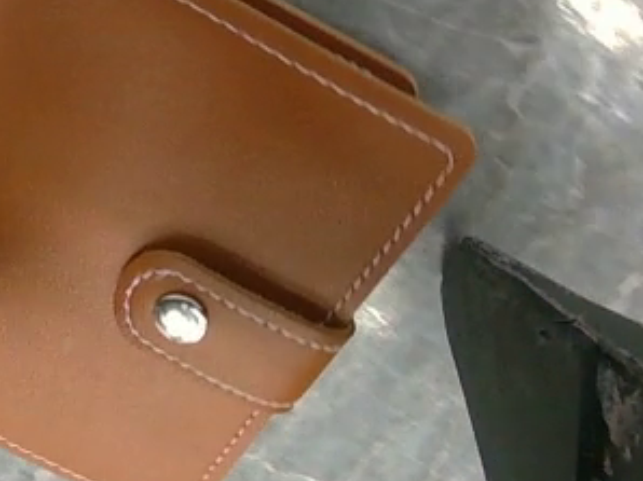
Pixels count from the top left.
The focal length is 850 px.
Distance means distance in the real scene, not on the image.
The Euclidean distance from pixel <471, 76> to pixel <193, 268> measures 55 millimeters.
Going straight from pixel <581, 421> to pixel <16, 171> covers 88 millimeters.
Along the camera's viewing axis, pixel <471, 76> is 141 millimeters out.
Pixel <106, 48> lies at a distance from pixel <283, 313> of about 50 millimeters.
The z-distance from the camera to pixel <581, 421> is 102 millimeters.
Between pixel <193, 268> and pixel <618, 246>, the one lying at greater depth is pixel <618, 246>.
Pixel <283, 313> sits 137 millimeters from the camera.
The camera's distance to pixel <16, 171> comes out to 130 millimeters.
